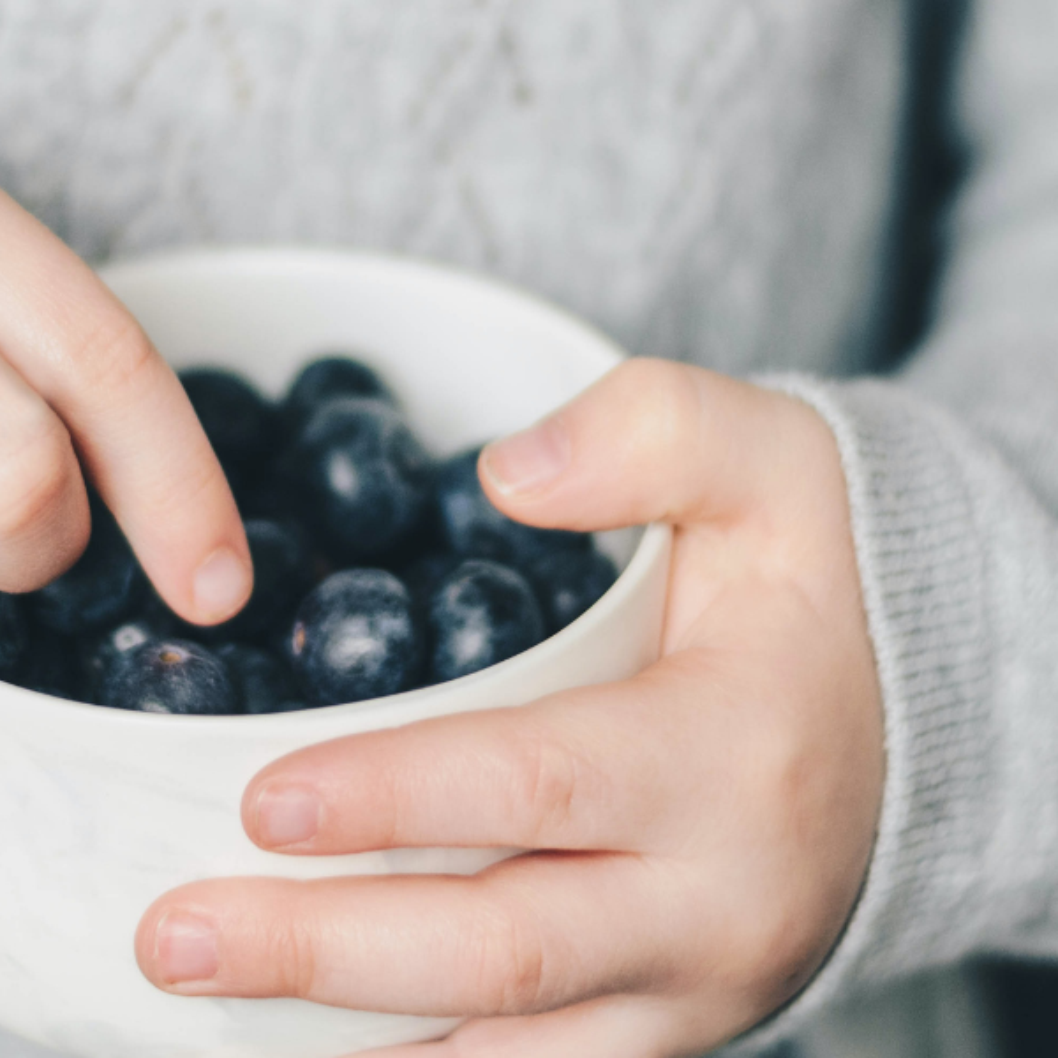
farther from camera (the point at <378, 341> vs the point at <720, 822>)	point at <378, 341>
farther from camera (the blueberry located at <358, 480> vs the point at <535, 210>)	point at <535, 210>
the point at <891, 584> depth value (mm)	207
the point at <891, 584> / the blueberry located at <358, 480> distance (mm)	62
3D distance between the point at <535, 210> and the point at <720, 822> (mm)	108
